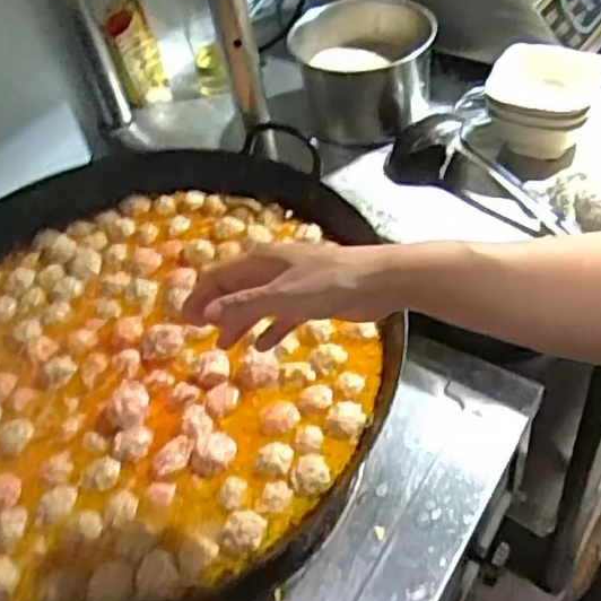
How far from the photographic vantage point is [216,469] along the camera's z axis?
56.7cm

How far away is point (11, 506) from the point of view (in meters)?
0.57

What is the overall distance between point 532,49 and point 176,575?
65.4 centimetres

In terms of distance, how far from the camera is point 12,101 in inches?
35.94

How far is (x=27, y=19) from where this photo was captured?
852 mm

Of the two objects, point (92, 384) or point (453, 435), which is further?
point (453, 435)

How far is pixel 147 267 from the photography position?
72.3 centimetres

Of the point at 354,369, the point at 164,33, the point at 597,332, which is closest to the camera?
the point at 597,332

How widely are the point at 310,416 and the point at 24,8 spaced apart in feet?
1.95

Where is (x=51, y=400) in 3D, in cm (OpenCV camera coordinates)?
(-20.9, 8.4, 63.5)

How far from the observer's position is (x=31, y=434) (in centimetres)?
61.9

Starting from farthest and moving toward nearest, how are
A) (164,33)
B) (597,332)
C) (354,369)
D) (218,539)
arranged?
(164,33), (354,369), (218,539), (597,332)

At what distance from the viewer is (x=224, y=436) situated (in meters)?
0.58

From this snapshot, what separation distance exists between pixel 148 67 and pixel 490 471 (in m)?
0.69

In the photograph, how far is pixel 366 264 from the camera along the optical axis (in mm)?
430

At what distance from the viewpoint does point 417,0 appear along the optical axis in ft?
2.86

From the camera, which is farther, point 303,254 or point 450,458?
point 450,458

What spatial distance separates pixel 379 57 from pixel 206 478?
0.57 metres

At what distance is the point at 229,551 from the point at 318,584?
164 millimetres

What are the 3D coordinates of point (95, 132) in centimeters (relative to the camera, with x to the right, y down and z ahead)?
(-27.0, -22.4, 97.5)

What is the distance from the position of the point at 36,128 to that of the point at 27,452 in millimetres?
494

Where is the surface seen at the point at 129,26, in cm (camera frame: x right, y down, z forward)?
(-21.7, -35.1, 93.0)

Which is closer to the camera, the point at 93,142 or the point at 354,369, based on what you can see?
the point at 354,369
